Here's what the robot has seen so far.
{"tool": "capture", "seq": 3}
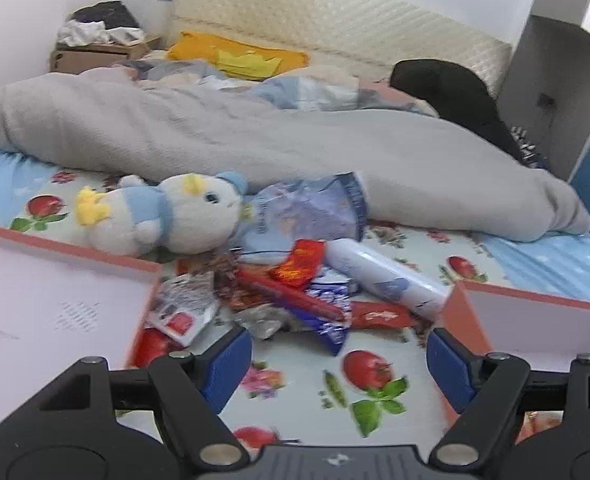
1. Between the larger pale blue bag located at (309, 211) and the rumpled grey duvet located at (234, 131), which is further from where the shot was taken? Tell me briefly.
The rumpled grey duvet sits farther back.
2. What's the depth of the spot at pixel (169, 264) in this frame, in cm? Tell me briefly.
It's roughly 56.6 cm from the lens.
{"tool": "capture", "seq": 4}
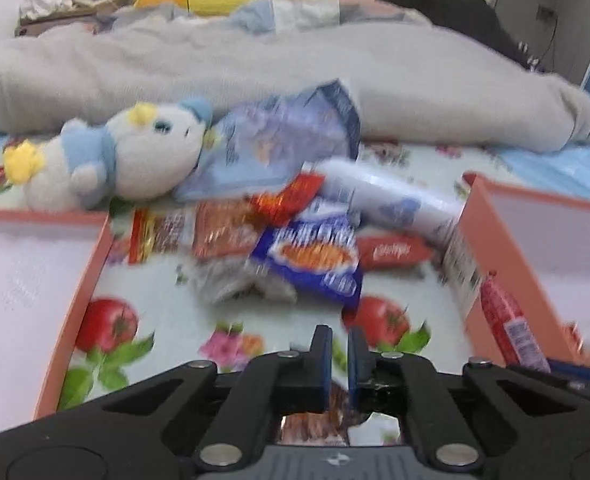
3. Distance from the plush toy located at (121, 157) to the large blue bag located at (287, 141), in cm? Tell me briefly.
It's about 21.4 cm.
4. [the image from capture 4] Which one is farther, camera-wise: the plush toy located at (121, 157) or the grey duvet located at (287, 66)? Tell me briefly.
The grey duvet is the farther one.
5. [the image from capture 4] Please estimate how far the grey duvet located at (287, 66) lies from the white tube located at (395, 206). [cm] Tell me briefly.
It's about 37.4 cm.
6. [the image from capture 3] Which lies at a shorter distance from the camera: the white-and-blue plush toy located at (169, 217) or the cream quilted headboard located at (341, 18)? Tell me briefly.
I'd say the white-and-blue plush toy.
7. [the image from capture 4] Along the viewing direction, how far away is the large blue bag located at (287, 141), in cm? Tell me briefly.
It's about 51.3 cm away.
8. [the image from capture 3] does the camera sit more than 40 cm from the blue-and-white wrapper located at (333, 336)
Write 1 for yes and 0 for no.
1
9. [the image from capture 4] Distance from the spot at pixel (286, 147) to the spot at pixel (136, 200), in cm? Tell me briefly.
Approximately 20.4 cm.
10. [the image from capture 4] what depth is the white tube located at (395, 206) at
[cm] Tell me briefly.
46.4 cm, roughly.
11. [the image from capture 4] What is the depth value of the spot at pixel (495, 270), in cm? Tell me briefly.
Approximately 32.9 cm.
